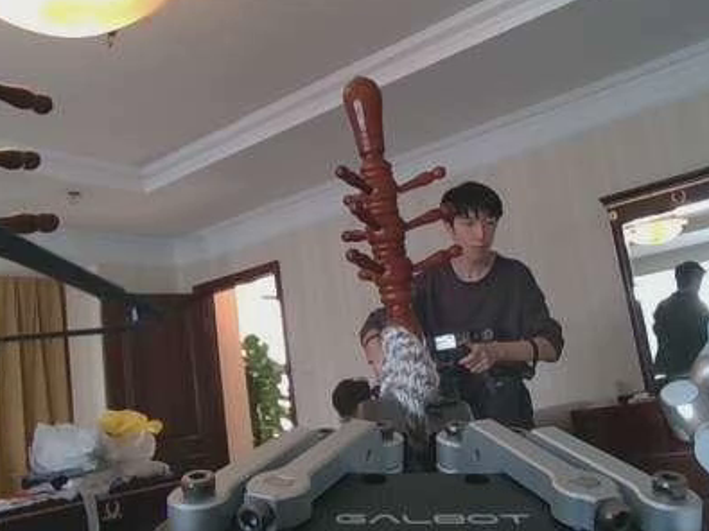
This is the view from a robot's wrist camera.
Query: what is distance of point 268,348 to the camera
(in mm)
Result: I'd say 5247mm.
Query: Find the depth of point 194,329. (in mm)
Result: The depth is 5467mm.
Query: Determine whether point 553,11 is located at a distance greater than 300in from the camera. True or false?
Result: False.
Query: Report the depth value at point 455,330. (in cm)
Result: It's about 232.6cm away.
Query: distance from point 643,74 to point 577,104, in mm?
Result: They're about 372mm apart.
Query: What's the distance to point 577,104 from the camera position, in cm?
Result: Approximately 376.8cm.
